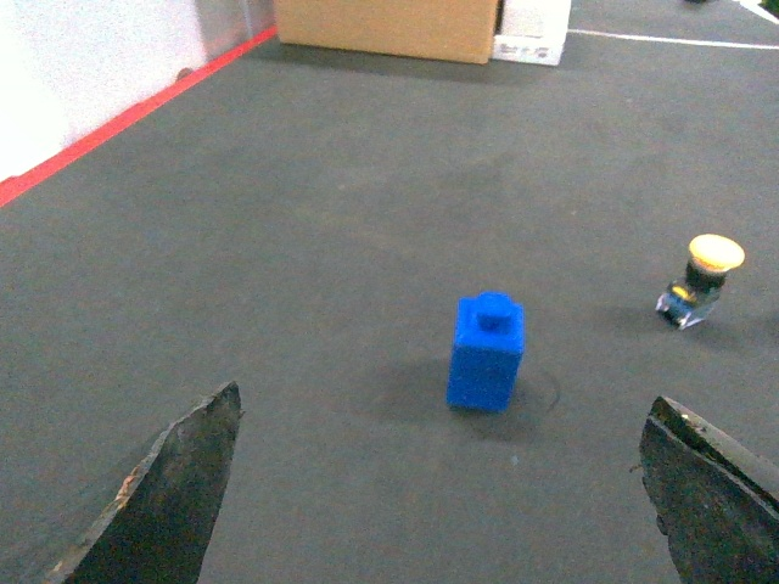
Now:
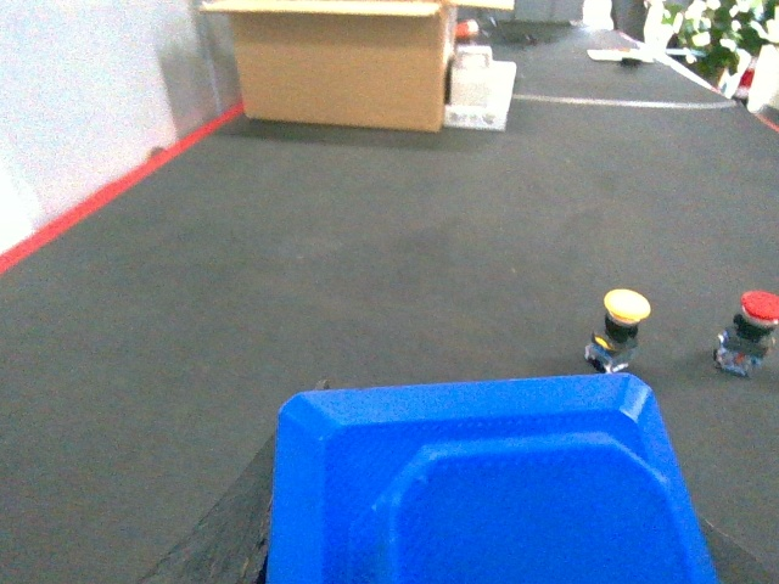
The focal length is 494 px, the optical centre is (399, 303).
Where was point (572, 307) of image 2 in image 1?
[640, 254]
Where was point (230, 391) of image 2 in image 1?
[271, 322]
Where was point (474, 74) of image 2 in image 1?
[528, 2]
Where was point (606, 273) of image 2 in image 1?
[676, 220]
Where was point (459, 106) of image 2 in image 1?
[510, 36]
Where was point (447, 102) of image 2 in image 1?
[497, 31]
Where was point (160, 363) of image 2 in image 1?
[196, 290]
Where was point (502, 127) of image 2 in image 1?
[555, 61]
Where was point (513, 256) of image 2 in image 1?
[572, 197]
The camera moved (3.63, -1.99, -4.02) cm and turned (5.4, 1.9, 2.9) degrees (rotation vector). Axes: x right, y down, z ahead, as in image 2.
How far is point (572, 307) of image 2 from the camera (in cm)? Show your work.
Match in image 1: (640, 254)
Lens distortion: small
With the camera's turn undone = (640, 254) rotated by (-5.4, -1.9, -2.9) degrees = (617, 290)
Parallax in x = 617 - 572 = 45 px
Pixels from centre = 617 - 399 = 218 px
Depth = (focal length × move right - pixels from centre × move ahead) / parallax = (494 × 3.63 - 218 × (-4.02)) / 45 = (1793.22 - (-876.36)) / 45 = 2669.58 / 45 = 59.3 cm
